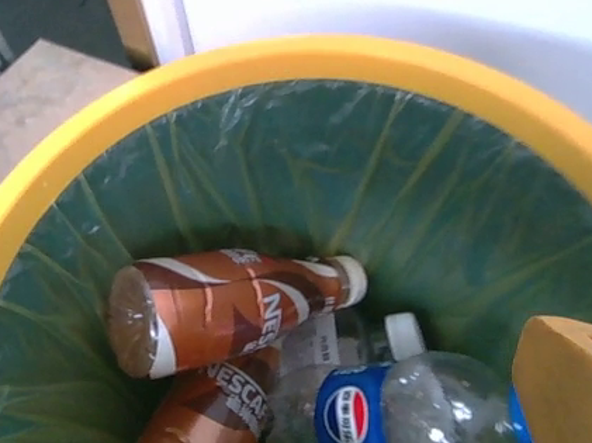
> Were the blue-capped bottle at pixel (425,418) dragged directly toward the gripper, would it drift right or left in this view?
left
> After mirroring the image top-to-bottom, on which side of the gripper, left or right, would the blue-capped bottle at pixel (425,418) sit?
right
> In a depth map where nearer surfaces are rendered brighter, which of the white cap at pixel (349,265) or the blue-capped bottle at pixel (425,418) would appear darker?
the white cap
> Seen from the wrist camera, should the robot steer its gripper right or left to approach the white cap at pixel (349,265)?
right
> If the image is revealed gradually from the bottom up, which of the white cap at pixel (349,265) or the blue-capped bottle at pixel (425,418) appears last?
the white cap
